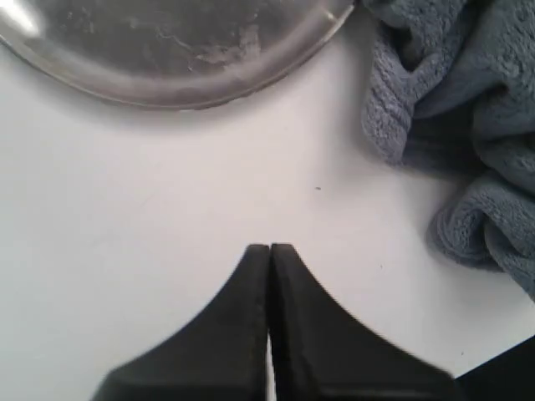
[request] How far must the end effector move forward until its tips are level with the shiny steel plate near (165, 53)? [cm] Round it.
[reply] ~16 cm
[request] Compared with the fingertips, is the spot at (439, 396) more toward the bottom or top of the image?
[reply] bottom
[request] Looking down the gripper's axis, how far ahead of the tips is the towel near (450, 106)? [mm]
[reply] ~127 mm
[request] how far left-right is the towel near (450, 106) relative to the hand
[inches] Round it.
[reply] 4 in right
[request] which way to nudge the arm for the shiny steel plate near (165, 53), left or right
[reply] left
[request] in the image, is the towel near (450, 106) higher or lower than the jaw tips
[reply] higher
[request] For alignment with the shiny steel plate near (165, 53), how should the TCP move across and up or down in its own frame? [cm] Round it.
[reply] 6 cm left and 6 cm up
